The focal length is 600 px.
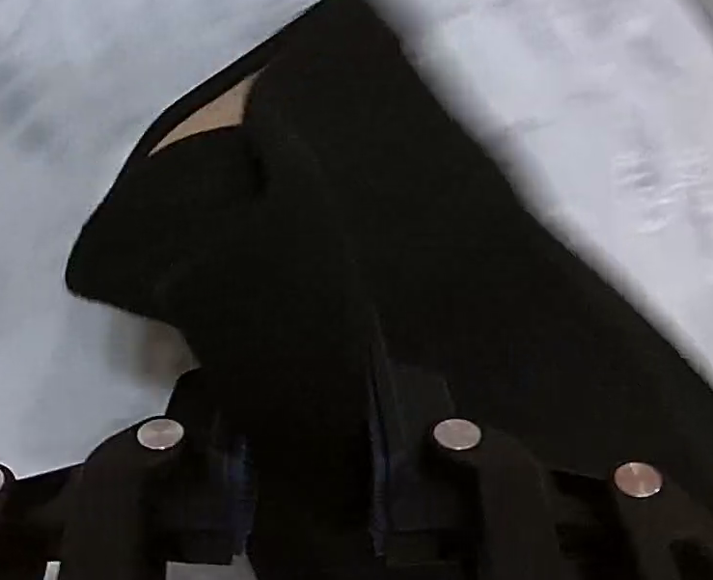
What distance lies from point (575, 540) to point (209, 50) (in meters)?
0.18

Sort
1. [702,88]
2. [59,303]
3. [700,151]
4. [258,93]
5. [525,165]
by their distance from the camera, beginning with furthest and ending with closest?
[702,88], [700,151], [525,165], [258,93], [59,303]

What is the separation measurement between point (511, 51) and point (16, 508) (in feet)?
1.01

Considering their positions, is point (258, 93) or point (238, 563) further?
point (258, 93)

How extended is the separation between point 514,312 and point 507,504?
0.15m

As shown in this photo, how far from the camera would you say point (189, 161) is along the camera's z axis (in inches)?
5.82

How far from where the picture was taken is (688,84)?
1.575 ft

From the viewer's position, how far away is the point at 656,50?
0.46 metres

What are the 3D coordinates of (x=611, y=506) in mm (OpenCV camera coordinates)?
(35, 31, 73)

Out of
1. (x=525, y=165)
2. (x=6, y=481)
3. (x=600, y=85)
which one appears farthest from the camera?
(x=600, y=85)

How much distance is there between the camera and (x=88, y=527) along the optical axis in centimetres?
6.3

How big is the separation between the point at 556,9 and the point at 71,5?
32.0 centimetres

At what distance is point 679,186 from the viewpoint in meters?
0.38

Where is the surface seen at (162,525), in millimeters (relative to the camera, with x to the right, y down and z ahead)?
(-25, 33, 74)

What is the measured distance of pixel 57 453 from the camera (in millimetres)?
128

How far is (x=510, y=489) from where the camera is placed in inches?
2.95

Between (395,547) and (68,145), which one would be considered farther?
(68,145)

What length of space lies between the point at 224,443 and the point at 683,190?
1.291 feet

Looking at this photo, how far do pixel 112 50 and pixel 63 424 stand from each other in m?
0.11

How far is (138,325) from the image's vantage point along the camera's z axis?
149 mm

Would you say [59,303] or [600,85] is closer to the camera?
[59,303]

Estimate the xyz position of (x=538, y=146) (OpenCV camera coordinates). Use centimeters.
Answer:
(9.2, -6.8, 28.0)

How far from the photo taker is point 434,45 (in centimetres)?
25.8
